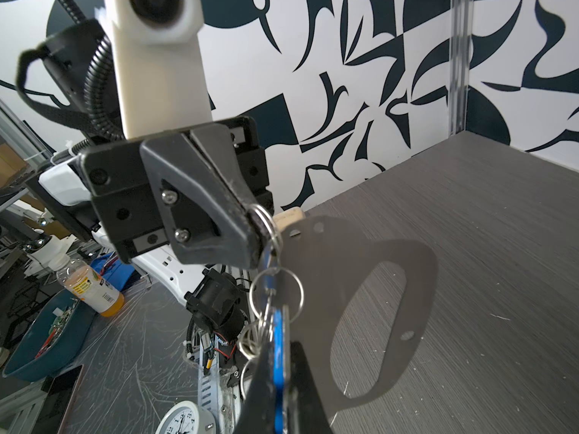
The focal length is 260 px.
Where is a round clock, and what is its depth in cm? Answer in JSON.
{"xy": [187, 418], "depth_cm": 39.5}
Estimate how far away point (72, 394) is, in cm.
54.9
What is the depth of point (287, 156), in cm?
72.2
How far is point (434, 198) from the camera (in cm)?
59.8
